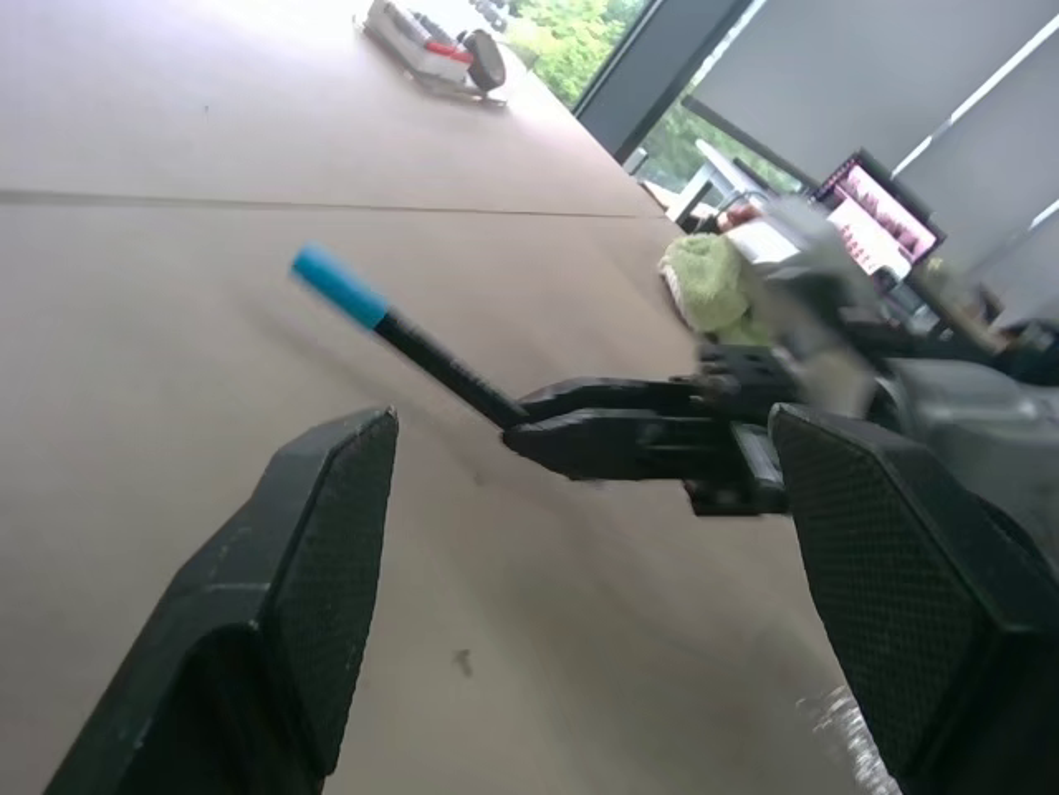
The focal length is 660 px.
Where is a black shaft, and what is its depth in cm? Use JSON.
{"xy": [394, 330], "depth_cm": 24.1}
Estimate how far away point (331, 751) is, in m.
0.071
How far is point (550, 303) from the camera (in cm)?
40.1
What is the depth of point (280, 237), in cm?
27.9
